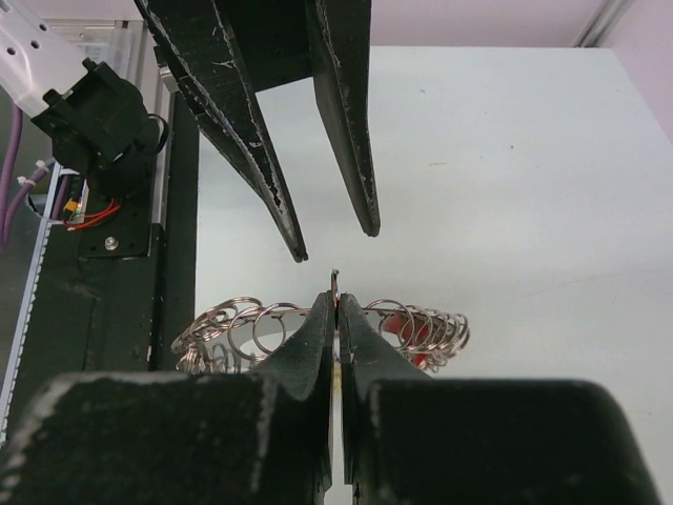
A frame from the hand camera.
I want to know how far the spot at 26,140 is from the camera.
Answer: 514 mm, roughly.
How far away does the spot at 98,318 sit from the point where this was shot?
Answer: I'd say 417 mm.
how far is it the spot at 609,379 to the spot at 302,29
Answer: Straight line: 470 mm.
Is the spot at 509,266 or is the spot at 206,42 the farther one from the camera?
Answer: Probably the spot at 509,266.
